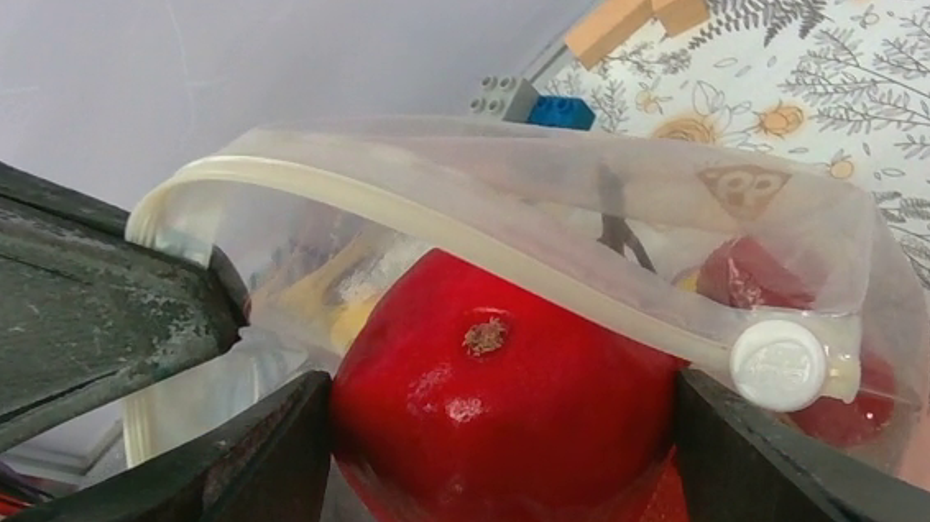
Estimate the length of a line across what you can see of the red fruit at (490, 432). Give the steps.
Real span: about 6.3 cm
Opposite edges: (341, 363), (646, 504)
Span in pixels = sqrt((646 - 341)^2 + (504 - 363)^2) = 336 px
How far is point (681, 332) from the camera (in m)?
0.12
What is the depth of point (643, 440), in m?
0.13
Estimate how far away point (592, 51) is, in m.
0.44
